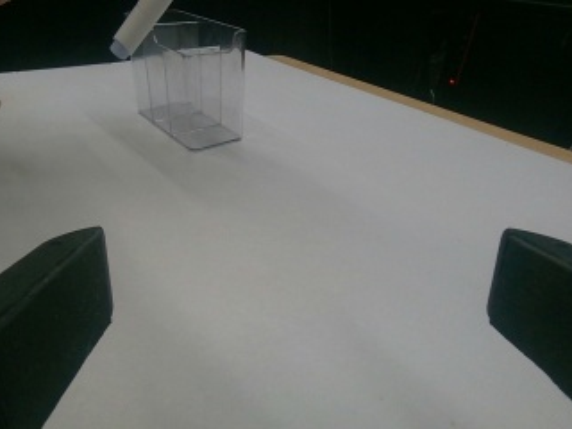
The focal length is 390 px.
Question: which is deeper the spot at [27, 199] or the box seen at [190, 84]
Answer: the box seen at [190, 84]

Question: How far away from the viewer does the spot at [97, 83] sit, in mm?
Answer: 496 millimeters.

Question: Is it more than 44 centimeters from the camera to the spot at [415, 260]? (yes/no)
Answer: no

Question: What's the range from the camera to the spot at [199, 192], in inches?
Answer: Around 11.8 inches.

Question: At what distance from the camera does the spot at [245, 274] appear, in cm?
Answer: It's 22.7 centimeters away.

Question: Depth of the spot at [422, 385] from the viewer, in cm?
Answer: Roughly 18.0 centimeters.

